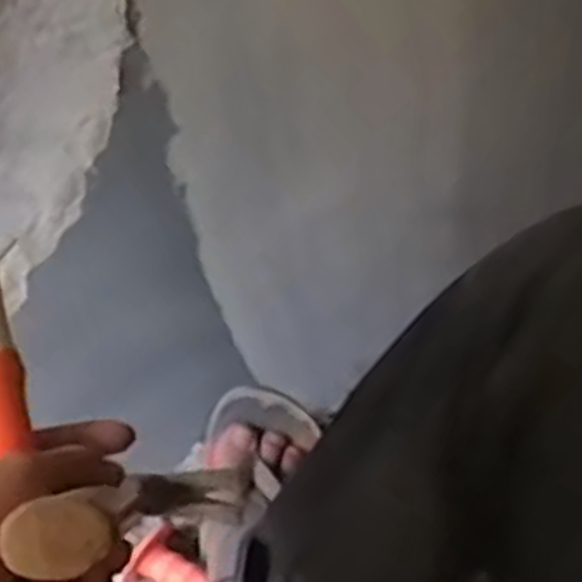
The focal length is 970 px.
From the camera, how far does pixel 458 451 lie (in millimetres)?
429

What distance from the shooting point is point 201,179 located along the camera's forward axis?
2.394ft

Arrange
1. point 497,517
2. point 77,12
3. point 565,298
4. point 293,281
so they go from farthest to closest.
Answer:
1. point 293,281
2. point 77,12
3. point 497,517
4. point 565,298

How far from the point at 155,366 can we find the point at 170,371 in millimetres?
15

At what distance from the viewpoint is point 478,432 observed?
1.388 ft

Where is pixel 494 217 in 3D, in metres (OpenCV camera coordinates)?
(0.198, -0.072, 0.946)

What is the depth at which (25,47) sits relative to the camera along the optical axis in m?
0.677

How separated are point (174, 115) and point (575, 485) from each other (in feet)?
1.321

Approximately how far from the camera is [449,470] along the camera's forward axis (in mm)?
433

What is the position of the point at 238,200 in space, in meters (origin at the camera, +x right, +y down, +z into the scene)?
(-0.039, -0.067, 0.747)

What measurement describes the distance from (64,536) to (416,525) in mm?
205

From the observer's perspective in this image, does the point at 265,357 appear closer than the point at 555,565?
No

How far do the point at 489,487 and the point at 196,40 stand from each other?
0.382 meters

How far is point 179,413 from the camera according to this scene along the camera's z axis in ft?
3.056

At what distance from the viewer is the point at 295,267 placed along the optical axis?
806 millimetres

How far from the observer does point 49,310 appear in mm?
880

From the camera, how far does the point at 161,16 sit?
65.3 centimetres

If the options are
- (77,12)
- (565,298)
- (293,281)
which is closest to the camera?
(565,298)

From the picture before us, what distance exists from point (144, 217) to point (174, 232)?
0.086 ft

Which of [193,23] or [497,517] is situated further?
[193,23]

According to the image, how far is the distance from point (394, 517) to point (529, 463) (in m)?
0.079

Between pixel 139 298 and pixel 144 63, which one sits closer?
pixel 144 63

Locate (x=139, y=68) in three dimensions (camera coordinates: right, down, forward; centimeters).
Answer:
(-9.6, -14.2, 65.4)
